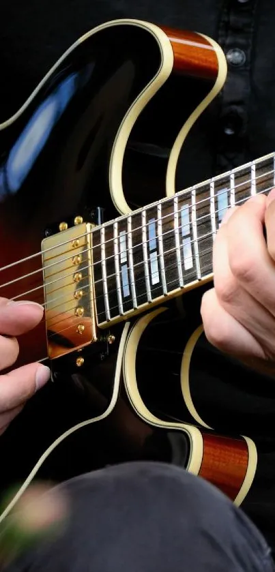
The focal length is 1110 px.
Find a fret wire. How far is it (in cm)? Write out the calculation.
Position in the image: (104, 274)
Endpoints: (102, 227), (108, 321)
Size in the image = sqrt((108 - 102)^2 + (321 - 227)^2) = 94 px
True size: about 5.3 cm
Distance from the camera = focal length * true size / size in the image = 1110 * 5.3 / 94 = 62.6 cm
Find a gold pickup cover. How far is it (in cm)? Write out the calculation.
Position in the image: (69, 290)
Endpoints: (66, 353), (69, 229)
Size in the image = sqrt((69 - 66)^2 + (353 - 229)^2) = 124 px
True size: about 7.1 cm
Distance from the camera = focal length * true size / size in the image = 1110 * 7.1 / 124 = 63.6 cm
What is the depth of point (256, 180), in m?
0.567
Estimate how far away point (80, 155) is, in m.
0.656
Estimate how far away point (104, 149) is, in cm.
65.1
